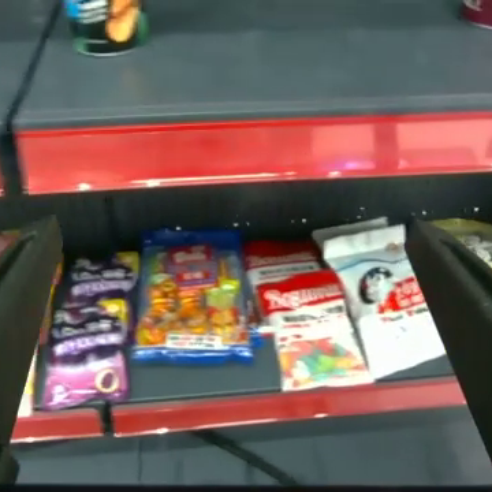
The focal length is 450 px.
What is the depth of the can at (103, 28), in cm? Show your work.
Actual size ≈ 5.9 cm
Edges: (70, 28), (146, 28)
Size in pixels = 146 - 70 = 76 px
Distance = focal length · actual size / size in pixels = 450 · 5.9 / 76 = 34.9 cm
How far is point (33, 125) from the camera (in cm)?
28.1
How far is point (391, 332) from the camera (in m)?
0.620
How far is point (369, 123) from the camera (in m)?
0.290
